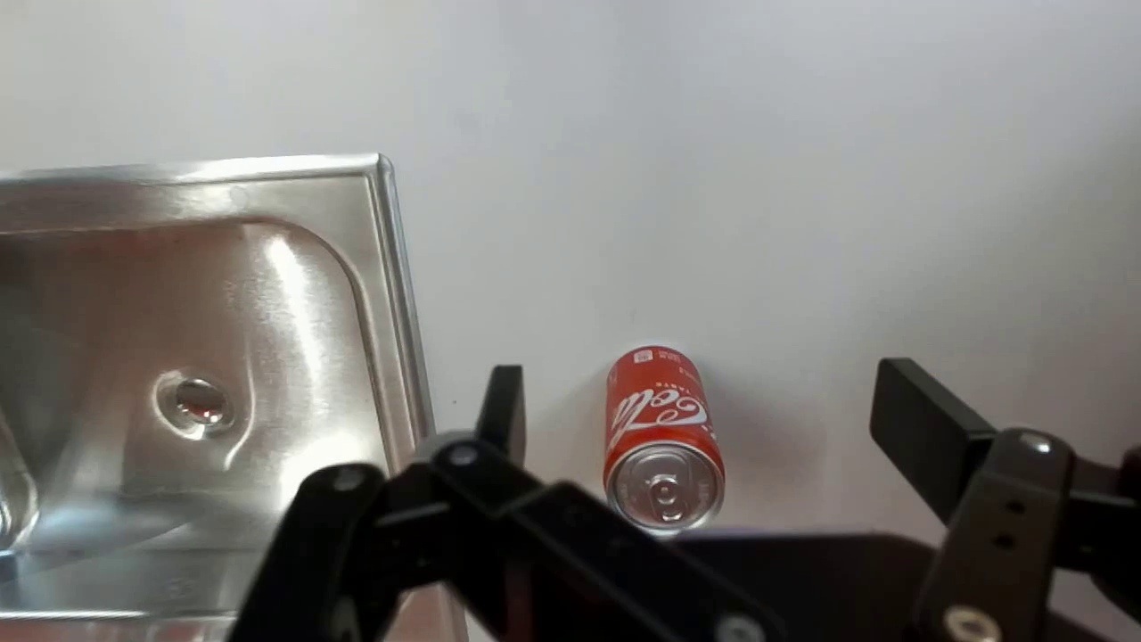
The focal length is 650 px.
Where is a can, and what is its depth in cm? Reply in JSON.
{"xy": [663, 469], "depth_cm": 30.6}
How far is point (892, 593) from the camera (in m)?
0.084
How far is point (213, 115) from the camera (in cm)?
34.8
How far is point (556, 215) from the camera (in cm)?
36.0
